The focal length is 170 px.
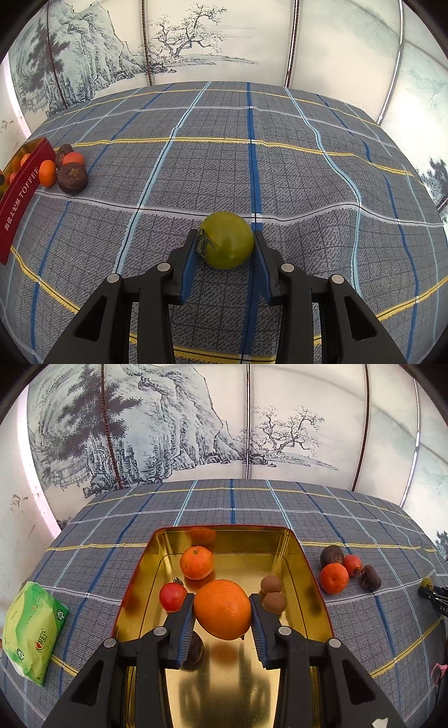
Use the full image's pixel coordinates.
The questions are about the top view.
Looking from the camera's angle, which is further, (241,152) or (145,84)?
(145,84)

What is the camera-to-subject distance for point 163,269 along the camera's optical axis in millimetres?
74

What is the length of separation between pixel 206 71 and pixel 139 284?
1.990 feet

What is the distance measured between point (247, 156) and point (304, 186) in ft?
0.231

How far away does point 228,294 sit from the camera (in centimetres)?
10.0

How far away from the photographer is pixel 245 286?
0.103 meters

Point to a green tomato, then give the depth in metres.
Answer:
(227,243), 0.099 metres

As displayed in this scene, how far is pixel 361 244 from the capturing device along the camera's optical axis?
11.4 cm

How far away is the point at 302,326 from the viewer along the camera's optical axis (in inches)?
1.63

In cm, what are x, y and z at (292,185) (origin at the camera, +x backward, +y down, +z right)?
(-16.3, -0.4, 6.7)

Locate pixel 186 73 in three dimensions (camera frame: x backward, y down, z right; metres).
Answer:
(-0.487, -0.401, -0.133)

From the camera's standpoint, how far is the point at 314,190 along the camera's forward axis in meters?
0.159

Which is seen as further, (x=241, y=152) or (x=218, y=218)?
(x=241, y=152)

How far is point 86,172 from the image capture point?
0.157m

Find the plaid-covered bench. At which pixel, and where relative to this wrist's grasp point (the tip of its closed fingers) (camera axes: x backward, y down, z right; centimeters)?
(252, 154), offset (-6.3, -7.7, 3.0)

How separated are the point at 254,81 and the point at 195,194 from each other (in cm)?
51.6

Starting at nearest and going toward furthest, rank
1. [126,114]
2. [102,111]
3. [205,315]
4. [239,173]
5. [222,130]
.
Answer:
1. [205,315]
2. [239,173]
3. [222,130]
4. [126,114]
5. [102,111]

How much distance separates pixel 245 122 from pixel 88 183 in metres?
0.231

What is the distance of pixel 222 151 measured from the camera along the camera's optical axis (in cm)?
19.5
